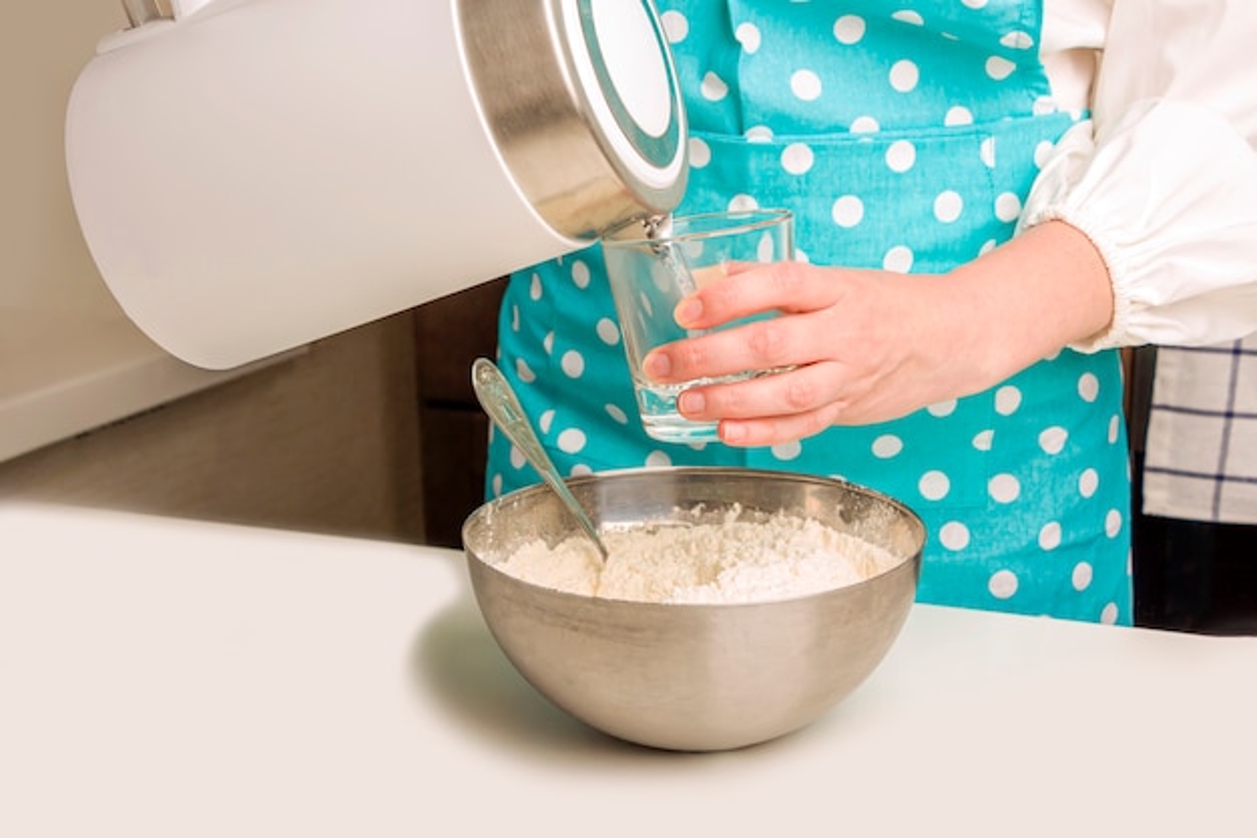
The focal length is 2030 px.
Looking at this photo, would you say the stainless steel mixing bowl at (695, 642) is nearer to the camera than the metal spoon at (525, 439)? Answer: Yes.
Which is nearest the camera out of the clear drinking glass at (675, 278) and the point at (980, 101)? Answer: clear drinking glass at (675, 278)
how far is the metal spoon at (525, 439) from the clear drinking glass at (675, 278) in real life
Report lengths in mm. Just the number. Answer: 123
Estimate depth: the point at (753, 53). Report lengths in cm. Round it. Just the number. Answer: 113
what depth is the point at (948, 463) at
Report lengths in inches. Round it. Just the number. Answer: 47
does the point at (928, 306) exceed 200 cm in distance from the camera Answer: No.
